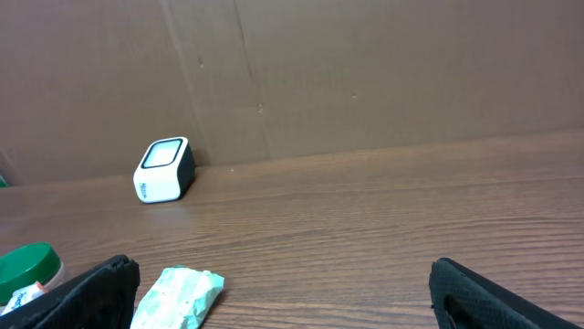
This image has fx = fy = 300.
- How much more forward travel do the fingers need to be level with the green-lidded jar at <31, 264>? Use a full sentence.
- For the fingertips to be even with the green-lidded jar at <31, 264>, the arm must advance 16.1 centimetres.
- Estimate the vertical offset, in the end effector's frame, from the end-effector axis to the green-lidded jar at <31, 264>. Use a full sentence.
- The gripper's vertical error to the green-lidded jar at <31, 264>, expressed in its own frame, is 15.2 centimetres down.
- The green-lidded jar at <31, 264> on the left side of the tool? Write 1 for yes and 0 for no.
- 1
